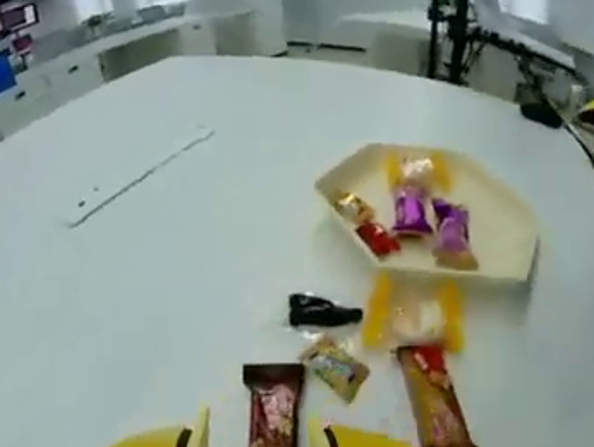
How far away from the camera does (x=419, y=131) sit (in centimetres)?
50.9

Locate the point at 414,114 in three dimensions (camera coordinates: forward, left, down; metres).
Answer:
(0.572, -0.199, -0.186)

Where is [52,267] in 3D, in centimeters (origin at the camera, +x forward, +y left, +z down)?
(29.9, 24.0, 3.7)

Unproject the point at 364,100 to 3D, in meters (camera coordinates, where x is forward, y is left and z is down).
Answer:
(0.619, -0.124, -0.221)

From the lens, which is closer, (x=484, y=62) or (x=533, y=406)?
(x=533, y=406)

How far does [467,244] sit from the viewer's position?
28.3cm

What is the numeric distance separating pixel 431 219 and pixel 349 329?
0.137 metres

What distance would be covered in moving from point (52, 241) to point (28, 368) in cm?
16.8

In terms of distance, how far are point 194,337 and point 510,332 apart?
234mm

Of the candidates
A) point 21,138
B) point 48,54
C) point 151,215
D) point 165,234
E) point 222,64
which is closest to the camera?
point 165,234

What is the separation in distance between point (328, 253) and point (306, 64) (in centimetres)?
70.1

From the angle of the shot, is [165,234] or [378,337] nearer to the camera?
[378,337]

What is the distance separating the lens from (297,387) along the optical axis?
0.195m

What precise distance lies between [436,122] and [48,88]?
223.2 centimetres

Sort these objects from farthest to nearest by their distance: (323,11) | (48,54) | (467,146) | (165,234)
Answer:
(323,11)
(48,54)
(467,146)
(165,234)

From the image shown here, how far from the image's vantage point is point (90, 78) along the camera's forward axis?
78.95 inches

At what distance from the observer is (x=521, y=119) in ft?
1.978

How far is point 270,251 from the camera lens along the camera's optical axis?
30.6 centimetres

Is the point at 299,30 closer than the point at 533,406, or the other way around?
the point at 533,406

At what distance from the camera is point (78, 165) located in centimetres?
47.7

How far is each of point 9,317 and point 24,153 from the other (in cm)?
48.1

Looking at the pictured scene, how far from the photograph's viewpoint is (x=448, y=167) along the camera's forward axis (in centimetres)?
37.9

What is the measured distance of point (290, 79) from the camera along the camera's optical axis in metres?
0.736
